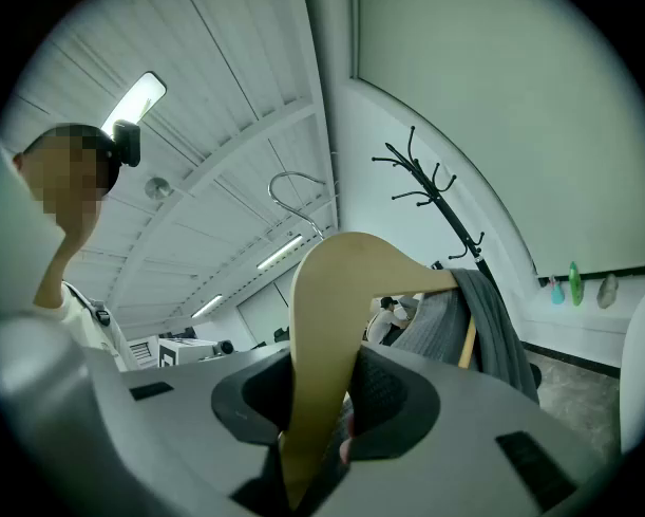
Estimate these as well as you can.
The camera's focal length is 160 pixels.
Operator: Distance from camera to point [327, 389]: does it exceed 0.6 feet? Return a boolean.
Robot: false
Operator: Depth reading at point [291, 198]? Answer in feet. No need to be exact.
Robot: about 9 feet
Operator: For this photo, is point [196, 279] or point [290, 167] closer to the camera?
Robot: point [290, 167]
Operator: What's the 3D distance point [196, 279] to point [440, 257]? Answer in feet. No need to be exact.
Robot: about 13 feet
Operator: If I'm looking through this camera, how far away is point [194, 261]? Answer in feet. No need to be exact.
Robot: about 8 feet
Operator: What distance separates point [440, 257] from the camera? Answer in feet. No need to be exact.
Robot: about 4 feet
